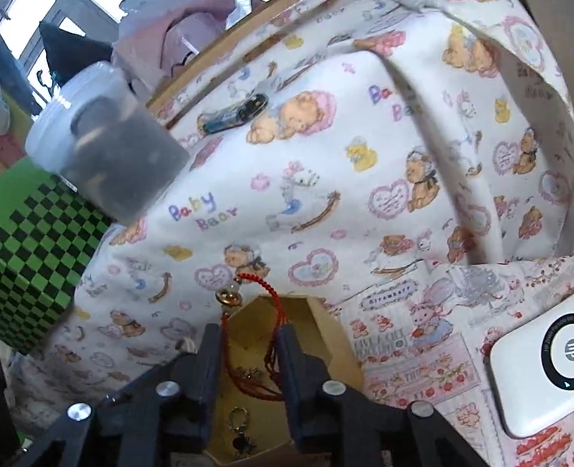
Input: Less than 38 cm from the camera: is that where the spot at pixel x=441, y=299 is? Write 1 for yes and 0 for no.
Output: 1
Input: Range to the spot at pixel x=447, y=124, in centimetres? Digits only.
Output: 13.1
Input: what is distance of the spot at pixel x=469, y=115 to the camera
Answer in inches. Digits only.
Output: 5.5
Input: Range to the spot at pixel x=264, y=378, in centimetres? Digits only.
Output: 20.6
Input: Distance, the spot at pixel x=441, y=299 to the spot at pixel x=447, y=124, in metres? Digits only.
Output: 0.106
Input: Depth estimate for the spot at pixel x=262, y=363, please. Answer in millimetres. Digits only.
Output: 216
